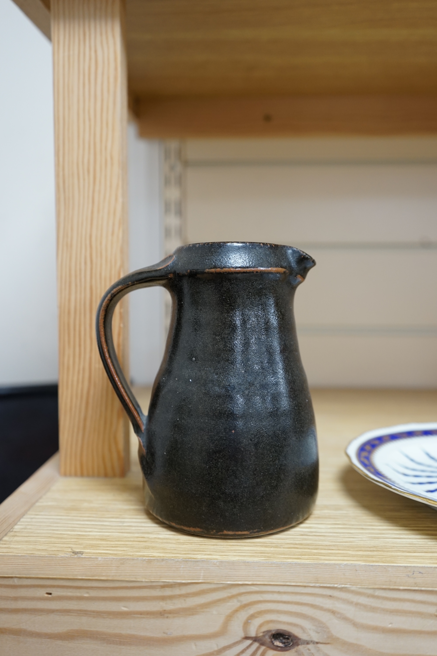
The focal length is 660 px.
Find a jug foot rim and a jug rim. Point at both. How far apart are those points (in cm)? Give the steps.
Jug foot rim: at (228, 533), depth ≈ 35.8 cm
Jug rim: at (240, 258), depth ≈ 35.5 cm
Difference across the image ≈ 14.8 cm
Depth difference = 35.8 − 35.5 = 0.3 cm
Straight-line distance = √(difference across the image² + depth difference²) = √(14.8² + 0.3²) = 14.8 cm
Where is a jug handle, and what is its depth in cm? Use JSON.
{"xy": [107, 338], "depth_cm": 39.0}
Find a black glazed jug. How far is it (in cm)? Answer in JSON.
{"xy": [224, 391], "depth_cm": 35.7}
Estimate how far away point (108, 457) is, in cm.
45.0
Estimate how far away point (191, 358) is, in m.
0.37
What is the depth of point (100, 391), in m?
0.44
